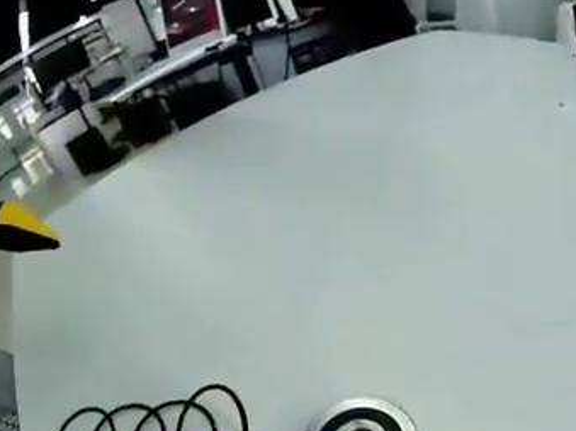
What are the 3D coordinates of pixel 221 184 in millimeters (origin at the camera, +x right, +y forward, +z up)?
(-63, 343, 31)

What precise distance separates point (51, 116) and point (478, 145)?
13.448ft

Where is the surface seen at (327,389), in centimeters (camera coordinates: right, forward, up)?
(1.8, 14.1, -7.4)

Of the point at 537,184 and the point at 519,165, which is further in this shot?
the point at 519,165

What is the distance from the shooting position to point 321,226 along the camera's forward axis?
0.24 m

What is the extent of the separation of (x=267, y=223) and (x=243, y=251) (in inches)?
1.31

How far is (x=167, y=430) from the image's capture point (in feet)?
0.45

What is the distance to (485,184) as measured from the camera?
0.24m

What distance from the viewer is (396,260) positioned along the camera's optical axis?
197mm

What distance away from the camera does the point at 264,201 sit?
0.29 metres

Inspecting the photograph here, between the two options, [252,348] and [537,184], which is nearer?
[252,348]

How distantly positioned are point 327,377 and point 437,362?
0.164 feet

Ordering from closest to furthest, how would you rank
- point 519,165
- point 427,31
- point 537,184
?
point 537,184
point 519,165
point 427,31

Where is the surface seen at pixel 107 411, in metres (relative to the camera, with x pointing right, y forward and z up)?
(-0.094, 0.152, -0.103)

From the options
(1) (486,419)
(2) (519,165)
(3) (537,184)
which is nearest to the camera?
(1) (486,419)

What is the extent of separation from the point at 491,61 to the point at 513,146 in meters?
0.38

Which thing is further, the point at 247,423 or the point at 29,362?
the point at 29,362

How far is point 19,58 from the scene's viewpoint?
394.5cm

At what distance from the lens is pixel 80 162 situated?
331.3cm

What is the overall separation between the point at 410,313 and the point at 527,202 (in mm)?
129

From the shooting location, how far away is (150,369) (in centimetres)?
17.2

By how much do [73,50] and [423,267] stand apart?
3.76 meters

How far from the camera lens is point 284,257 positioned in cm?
22.5
